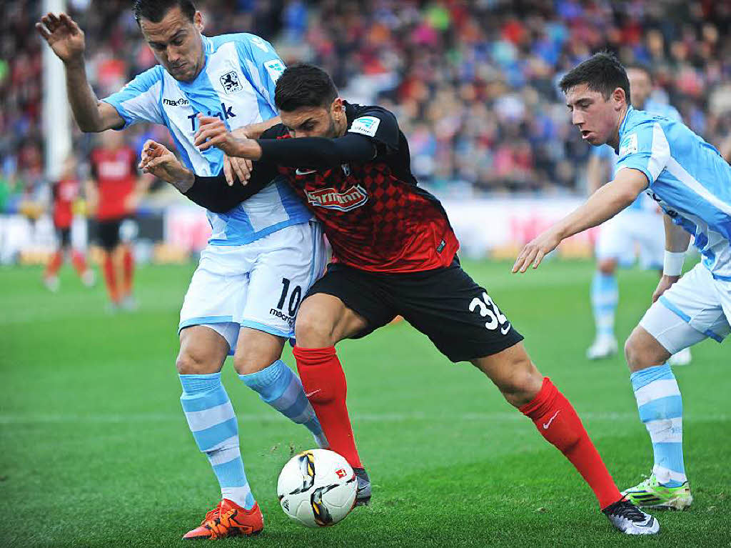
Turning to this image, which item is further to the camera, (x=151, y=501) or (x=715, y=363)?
(x=715, y=363)

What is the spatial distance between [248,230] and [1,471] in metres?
3.03

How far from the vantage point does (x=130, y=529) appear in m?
9.58

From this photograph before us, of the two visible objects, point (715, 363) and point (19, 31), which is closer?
point (715, 363)

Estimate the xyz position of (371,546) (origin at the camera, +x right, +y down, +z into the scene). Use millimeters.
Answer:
(26, 1167, 8789)

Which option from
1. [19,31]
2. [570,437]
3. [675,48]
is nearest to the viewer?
[570,437]

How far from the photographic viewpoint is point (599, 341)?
19.6 metres

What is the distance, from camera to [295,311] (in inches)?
384

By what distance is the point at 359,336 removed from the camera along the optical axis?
32.5 feet

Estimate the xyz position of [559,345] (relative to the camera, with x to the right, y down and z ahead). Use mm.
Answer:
(2019, 744, 21406)

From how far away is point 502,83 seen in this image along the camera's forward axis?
1946 inches

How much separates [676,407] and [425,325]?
1.35 metres

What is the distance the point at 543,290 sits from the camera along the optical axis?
31469mm

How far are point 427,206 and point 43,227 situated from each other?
119ft

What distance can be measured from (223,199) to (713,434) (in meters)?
4.34

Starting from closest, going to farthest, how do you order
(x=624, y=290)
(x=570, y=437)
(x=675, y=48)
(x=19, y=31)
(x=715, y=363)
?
(x=570, y=437) → (x=715, y=363) → (x=624, y=290) → (x=675, y=48) → (x=19, y=31)

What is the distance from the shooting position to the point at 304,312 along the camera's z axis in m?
9.39

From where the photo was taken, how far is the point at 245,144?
8.22m

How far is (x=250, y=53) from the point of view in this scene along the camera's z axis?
1028cm

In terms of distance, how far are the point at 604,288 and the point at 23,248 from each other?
91.2ft

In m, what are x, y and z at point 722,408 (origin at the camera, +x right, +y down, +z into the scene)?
(2.52, 0.95, 14.52)

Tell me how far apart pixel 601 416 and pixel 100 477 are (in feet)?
13.3

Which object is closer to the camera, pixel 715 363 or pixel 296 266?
pixel 296 266
